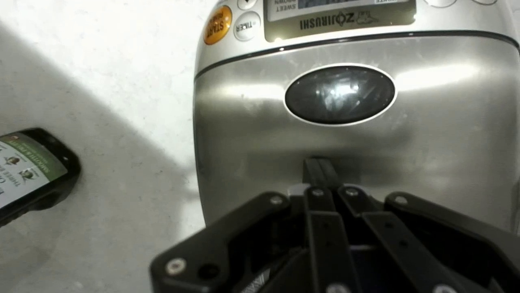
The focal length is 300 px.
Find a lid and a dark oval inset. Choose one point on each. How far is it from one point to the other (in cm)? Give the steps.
Lid: pixel (248, 150), depth: about 18.9 cm
Dark oval inset: pixel (341, 95), depth: about 16.4 cm
Difference in the image plane: about 6.1 cm
Depth difference = 18.9 - 16.4 = 2.5 cm
Straight-line distance = sqrt(difference in the image plane^2 + depth difference^2) = sqrt(6.1^2 + 2.5^2) = 6.6 cm
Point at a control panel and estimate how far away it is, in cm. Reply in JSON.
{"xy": [345, 22], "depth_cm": 16.6}
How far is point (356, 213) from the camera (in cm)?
11.0
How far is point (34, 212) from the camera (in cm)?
52.7
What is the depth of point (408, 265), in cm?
7.8
